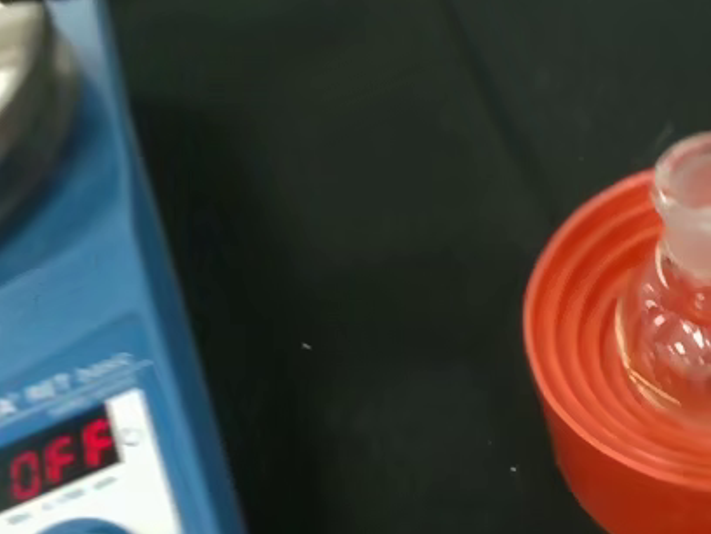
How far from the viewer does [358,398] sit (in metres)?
0.319

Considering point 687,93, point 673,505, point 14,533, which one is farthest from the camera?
point 687,93

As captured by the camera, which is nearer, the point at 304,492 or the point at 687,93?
the point at 304,492

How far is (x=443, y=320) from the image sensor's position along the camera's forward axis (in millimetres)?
328

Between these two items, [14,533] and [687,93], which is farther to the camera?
[687,93]

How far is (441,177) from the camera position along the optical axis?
0.365m

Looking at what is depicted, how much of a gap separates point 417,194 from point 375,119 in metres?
0.044

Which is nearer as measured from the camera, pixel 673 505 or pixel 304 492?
pixel 673 505

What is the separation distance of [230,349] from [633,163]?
145mm

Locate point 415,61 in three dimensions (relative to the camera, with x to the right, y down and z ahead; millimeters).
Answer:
(23, -79, 406)

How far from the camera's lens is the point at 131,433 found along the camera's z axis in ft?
0.927

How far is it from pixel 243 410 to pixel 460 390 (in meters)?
0.067

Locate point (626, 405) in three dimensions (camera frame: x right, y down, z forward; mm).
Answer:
(65, 33, 252)

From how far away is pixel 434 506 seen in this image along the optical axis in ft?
0.951

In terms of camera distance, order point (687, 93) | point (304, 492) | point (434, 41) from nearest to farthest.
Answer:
point (304, 492), point (687, 93), point (434, 41)

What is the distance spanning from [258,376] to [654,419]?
0.132 meters

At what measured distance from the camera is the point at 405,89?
398 millimetres

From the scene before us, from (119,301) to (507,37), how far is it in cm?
18.5

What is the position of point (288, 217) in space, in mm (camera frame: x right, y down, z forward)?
(-23, -17, 372)

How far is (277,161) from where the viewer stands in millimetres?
391

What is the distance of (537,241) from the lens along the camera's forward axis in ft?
1.106

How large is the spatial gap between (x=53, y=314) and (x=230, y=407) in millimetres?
60

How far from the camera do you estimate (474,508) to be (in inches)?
11.27
